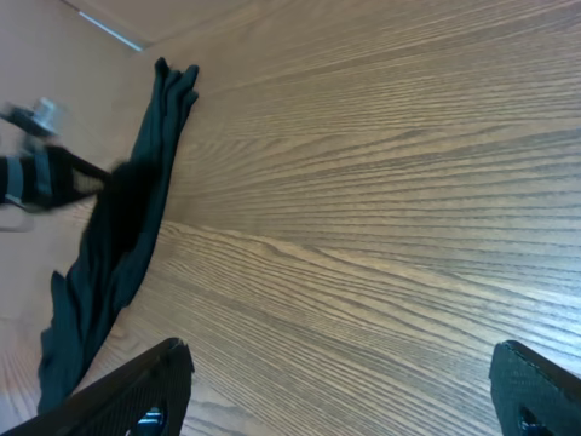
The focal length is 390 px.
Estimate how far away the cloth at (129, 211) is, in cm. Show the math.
True span ~ 57.9 cm
Edges: (41, 393), (198, 70)
Apparent span = sqrt((198 - 41)**2 + (393 - 70)**2) = 359 px
Depth = focal length * true span / apparent span = 390 * 57.9 / 359 = 62.9 cm
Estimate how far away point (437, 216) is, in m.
0.31
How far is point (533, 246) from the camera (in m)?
0.26
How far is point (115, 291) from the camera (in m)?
0.57
